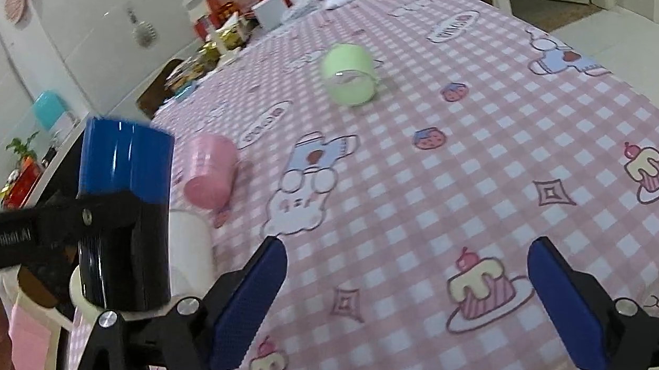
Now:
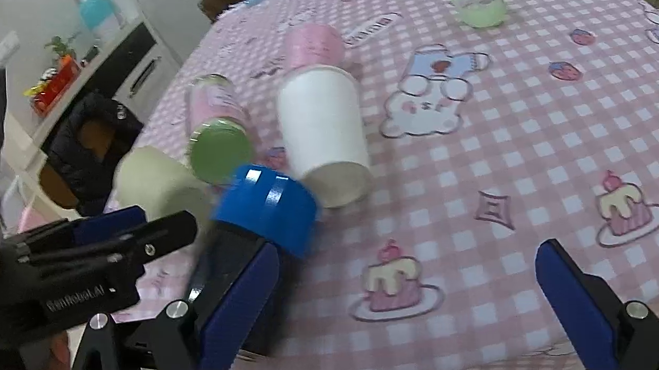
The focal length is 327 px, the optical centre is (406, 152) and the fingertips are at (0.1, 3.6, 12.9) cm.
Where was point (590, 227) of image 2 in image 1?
[440, 313]
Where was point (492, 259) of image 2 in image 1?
[343, 352]
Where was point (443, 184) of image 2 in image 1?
[306, 282]
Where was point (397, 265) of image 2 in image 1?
[271, 358]
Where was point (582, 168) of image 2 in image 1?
[435, 249]
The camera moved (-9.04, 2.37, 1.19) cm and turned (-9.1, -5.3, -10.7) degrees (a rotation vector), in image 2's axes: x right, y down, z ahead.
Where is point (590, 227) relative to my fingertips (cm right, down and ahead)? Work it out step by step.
In image 1: (440, 313)
Lens distortion: too large to triangulate
Estimated depth ~ 17.0 cm
Right of the camera ~ 11.0 cm
Down from the camera ~ 4.5 cm
Offset = (right, down, depth) - fingertips = (11.0, 4.5, 17.0) - (0.1, 3.6, 12.9) = (10.9, 0.9, 4.1) cm
Between the fingers? no
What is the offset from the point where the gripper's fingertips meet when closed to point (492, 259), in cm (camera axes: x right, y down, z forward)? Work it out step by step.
In image 1: (343, 352)
Lens distortion: too large to triangulate
Estimated depth ~ 17.7 cm
Right of the camera ~ 5.0 cm
Down from the camera ~ 6.2 cm
Offset = (right, down, depth) - fingertips = (5.0, 6.2, 17.7) - (0.1, 3.6, 12.9) = (4.9, 2.6, 4.8) cm
Between the fingers? no
